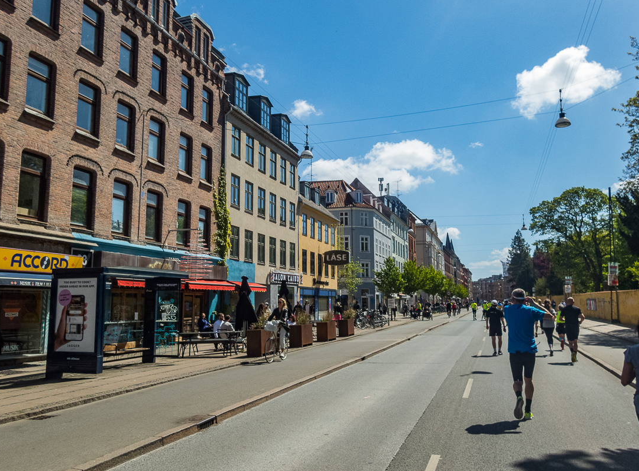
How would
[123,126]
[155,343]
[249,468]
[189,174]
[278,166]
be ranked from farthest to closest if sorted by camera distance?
[278,166] → [189,174] → [123,126] → [155,343] → [249,468]

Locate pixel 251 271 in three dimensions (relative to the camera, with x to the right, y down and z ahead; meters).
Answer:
(-4.01, 2.11, 32.75)

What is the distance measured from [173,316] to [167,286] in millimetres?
7305

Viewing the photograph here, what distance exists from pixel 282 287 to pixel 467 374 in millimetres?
13067

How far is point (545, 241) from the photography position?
64763 mm

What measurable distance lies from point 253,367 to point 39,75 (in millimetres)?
11730

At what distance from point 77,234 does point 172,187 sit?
266 inches

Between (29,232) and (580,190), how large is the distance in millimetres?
58874

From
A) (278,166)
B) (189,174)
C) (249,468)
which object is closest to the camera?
(249,468)

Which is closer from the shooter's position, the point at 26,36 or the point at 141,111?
the point at 26,36

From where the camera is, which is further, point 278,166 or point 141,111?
point 278,166

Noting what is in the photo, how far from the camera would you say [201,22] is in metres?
28.7

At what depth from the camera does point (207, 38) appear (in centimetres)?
2935

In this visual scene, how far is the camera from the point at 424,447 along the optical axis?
626 cm

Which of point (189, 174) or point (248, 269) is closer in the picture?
point (189, 174)

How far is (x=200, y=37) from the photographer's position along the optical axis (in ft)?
94.4

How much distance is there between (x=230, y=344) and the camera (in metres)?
18.9

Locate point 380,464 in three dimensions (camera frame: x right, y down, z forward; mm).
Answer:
(626, 2336, 5664)

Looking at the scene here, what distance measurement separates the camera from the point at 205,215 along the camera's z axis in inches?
1113

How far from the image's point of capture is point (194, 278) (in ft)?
80.3

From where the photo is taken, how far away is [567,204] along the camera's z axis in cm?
6263

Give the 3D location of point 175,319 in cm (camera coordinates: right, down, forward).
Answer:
(-602, 350, 2314)

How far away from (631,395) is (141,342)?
42.4 ft
